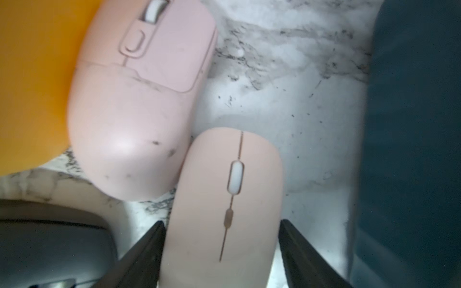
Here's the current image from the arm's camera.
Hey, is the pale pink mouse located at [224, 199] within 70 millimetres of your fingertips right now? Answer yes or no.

Yes.

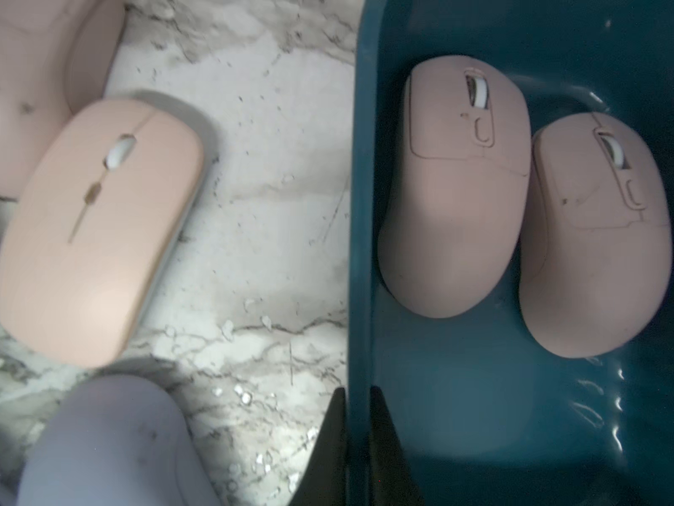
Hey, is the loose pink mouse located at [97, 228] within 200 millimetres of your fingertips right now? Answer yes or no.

Yes.

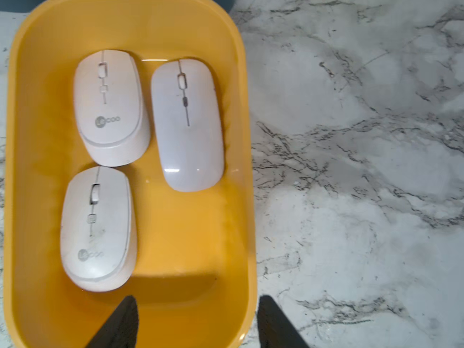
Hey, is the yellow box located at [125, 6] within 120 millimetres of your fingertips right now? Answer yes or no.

No.

